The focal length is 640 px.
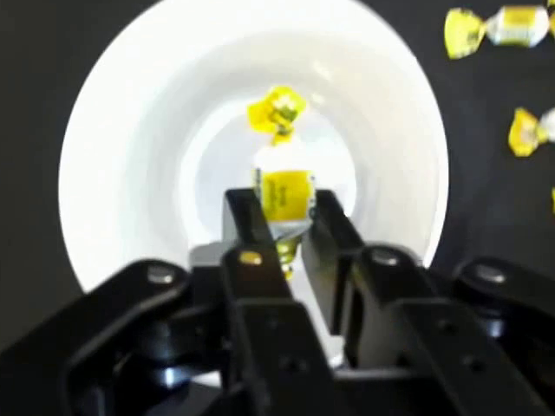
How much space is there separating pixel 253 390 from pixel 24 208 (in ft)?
1.04

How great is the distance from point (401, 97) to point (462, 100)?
0.07 metres

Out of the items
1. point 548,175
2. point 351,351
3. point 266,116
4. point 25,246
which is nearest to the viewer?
point 351,351

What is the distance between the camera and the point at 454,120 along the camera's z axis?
318mm

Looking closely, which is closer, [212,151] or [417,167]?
[417,167]

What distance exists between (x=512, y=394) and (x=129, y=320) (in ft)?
0.19

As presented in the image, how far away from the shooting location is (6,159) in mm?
370

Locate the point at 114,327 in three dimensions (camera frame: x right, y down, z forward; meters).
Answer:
(-0.027, 0.020, 0.103)

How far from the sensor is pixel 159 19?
10.60 inches

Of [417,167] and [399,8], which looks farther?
[399,8]

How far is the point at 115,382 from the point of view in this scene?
0.10 m

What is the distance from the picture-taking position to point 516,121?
30.8 cm

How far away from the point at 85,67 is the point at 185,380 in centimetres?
28.0

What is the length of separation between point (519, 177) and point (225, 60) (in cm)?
14.5

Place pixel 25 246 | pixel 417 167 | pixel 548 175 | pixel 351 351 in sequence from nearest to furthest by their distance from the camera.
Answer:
pixel 351 351 < pixel 417 167 < pixel 548 175 < pixel 25 246

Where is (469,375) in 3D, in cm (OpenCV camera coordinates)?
(2.6, 2.3, 9.4)

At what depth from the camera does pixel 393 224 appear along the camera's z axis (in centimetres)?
27.3

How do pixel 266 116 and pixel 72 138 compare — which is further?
pixel 72 138

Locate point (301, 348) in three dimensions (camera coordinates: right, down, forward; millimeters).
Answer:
(3, 21, 97)

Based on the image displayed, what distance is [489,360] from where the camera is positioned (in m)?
0.10

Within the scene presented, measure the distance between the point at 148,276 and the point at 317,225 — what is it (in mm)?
52

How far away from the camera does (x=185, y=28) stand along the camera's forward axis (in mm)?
277

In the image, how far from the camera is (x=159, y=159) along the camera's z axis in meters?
0.32
